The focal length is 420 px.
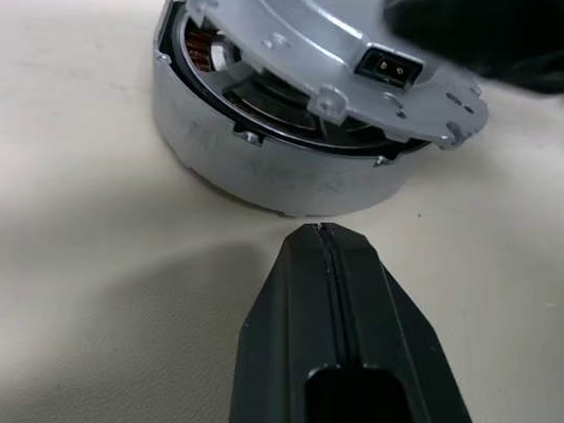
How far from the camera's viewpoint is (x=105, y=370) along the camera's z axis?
90 mm

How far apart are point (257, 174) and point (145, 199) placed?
0.032m

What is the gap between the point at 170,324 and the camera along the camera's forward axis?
0.098 m

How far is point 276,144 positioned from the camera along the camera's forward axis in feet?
0.340

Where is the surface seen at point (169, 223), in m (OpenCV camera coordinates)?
(-0.031, 0.003, 0.115)

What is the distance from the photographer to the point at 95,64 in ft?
0.468

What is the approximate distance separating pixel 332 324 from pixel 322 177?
0.058m

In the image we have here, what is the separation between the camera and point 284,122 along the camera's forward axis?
10.7 cm

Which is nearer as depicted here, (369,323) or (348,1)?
(369,323)

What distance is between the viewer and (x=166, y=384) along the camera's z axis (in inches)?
3.58

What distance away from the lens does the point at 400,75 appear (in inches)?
3.92

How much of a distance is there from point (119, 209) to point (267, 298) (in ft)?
0.194

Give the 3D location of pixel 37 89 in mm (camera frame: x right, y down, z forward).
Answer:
(-76, -38, 130)

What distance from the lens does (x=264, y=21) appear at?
98 mm

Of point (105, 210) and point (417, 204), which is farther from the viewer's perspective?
point (417, 204)

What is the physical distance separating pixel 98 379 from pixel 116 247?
0.104 feet

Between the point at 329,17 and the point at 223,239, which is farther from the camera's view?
the point at 223,239
